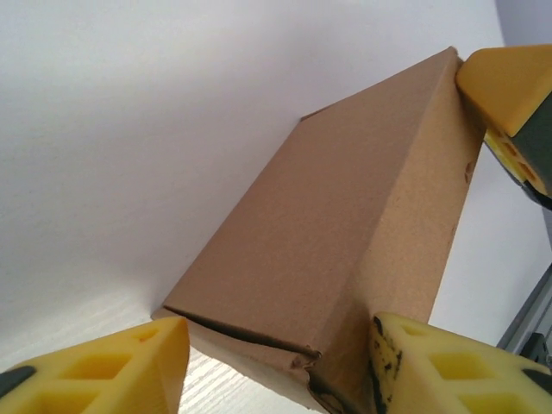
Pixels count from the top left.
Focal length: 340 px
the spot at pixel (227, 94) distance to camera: 186 millimetres
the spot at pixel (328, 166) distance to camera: 144 millimetres
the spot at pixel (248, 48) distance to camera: 198 millimetres
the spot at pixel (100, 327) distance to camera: 136 millimetres
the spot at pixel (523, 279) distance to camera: 428 millimetres
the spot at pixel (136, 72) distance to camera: 157 millimetres
